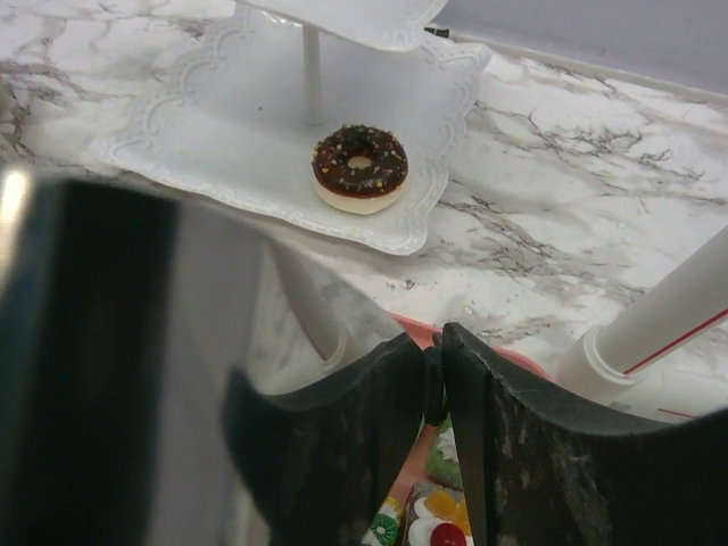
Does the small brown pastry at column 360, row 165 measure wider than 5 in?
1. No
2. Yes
1.

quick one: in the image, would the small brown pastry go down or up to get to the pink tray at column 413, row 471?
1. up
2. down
2.

